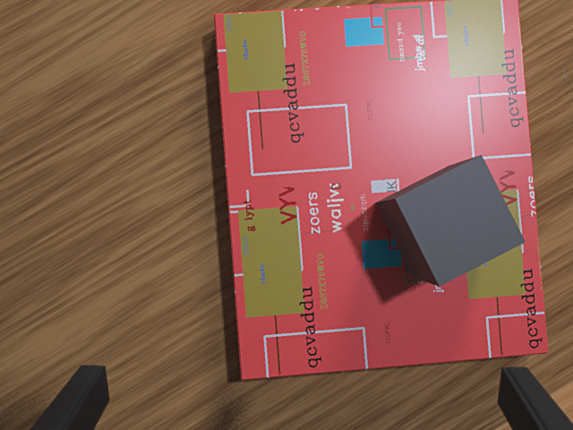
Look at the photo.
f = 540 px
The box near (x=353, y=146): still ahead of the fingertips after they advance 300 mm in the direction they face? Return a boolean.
False
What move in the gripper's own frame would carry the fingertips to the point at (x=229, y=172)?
Left 37 mm, up 11 mm, forward 165 mm
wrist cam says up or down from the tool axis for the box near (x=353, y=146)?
Up
